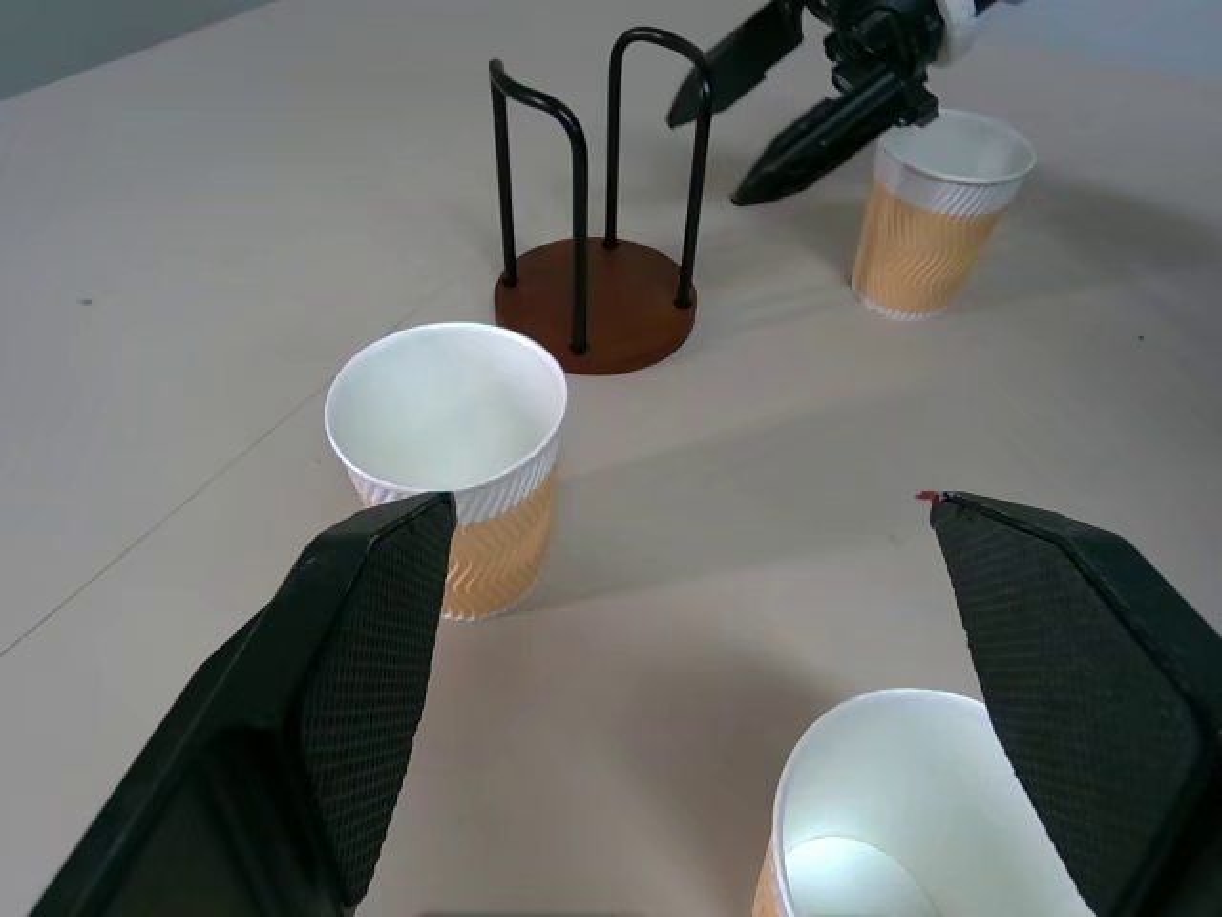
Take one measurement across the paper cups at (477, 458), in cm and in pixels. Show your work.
True span ≈ 9.3 cm
Edges: (390, 335), (545, 552)
Apparent span = √((545 - 390)² + (552 - 335)²) = 267 px
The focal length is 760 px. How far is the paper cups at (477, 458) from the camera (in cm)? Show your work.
Distance = focal length × true span / apparent span = 760 × 9.3 / 267 = 26.5 cm
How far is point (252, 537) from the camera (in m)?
0.300
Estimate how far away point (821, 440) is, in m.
0.337
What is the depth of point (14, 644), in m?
0.269
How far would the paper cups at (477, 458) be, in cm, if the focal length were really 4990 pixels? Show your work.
Distance = focal length × true span / apparent span = 4990 × 9.3 / 267 = 173.8 cm
